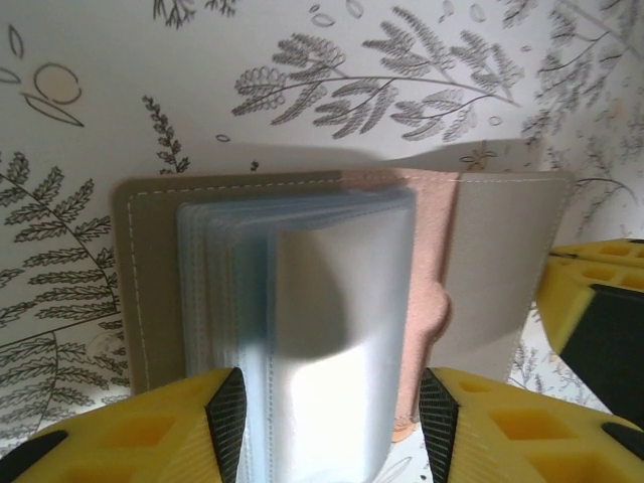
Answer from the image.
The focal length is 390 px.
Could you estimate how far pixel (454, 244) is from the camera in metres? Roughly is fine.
0.14
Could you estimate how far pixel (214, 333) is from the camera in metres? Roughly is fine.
0.10
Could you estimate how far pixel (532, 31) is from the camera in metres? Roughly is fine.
0.14
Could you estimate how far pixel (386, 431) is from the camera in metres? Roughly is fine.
0.14
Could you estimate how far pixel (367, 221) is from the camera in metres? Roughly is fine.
0.10
